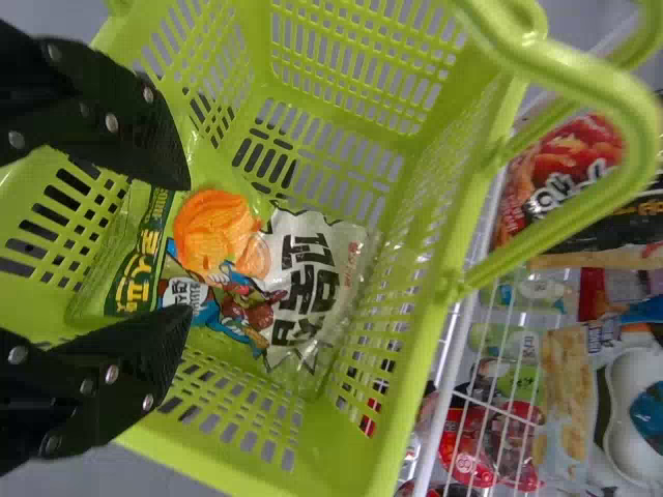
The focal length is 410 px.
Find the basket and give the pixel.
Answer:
[425, 249]

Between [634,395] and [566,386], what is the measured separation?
0.207 feet

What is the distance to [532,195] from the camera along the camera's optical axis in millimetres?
433

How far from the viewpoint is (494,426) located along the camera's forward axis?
47.5 centimetres

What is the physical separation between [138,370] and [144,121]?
8.4 centimetres

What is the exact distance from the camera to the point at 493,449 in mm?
469

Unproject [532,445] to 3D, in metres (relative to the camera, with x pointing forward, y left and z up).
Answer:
(0.419, -0.204, -0.208)

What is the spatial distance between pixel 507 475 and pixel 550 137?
14.72 inches

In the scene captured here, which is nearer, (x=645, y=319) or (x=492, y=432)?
(x=645, y=319)

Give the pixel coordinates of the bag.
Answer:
[294, 274]

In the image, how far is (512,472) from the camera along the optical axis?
1.468ft

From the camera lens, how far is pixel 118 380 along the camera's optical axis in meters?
0.123

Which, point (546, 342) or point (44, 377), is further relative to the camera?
point (546, 342)

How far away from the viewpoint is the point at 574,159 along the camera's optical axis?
0.402 metres

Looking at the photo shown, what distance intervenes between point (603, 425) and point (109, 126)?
43.4cm

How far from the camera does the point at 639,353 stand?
1.173 ft

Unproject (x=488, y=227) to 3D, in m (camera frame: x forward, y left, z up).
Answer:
(0.468, -0.175, 0.022)

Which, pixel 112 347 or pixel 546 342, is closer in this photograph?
pixel 112 347

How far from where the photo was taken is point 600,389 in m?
0.373
